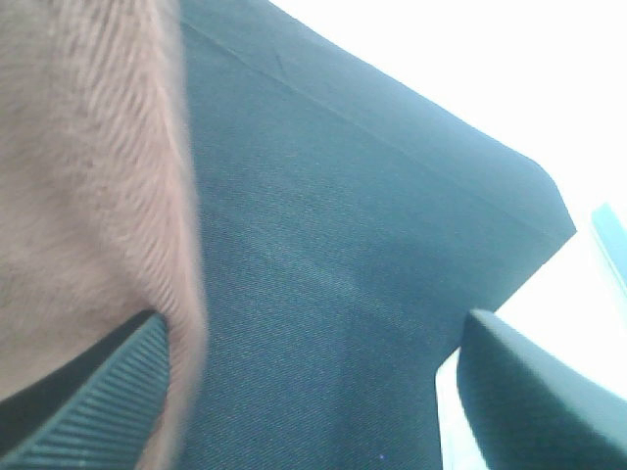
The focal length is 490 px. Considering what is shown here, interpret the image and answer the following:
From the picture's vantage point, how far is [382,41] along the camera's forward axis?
75.0cm

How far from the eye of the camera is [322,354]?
357mm

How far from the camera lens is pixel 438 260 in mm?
502

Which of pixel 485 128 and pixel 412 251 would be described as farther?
pixel 485 128

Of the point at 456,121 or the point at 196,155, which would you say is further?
the point at 456,121

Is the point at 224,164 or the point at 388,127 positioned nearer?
the point at 224,164

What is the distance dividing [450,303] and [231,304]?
22.3 cm

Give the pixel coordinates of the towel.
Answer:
(79,176)

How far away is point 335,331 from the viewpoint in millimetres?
379

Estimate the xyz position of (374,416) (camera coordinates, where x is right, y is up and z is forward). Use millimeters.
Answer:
(43, -139, 344)

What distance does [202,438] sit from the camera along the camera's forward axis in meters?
0.273

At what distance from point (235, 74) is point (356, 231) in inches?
9.11

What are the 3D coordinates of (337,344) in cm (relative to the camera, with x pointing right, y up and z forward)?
(1.8, -9.6, 37.1)

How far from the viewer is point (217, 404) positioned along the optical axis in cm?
29.1

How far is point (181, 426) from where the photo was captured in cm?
27.0

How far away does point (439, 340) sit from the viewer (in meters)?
0.424

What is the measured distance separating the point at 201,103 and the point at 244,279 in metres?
0.206

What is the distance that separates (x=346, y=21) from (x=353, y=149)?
27.0cm
